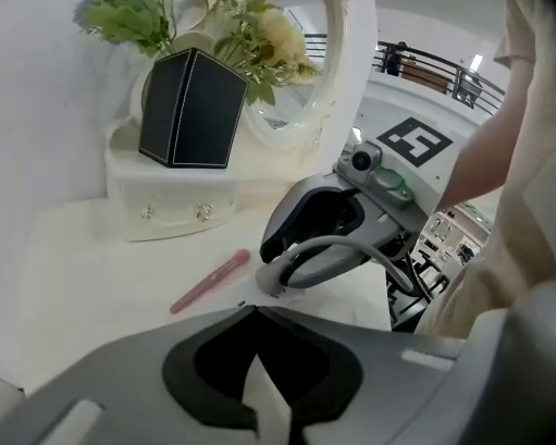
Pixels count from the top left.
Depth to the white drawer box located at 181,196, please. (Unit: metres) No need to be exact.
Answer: 0.17 meters
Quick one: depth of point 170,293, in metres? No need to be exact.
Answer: 0.13 meters
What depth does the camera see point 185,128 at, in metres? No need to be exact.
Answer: 0.14 meters
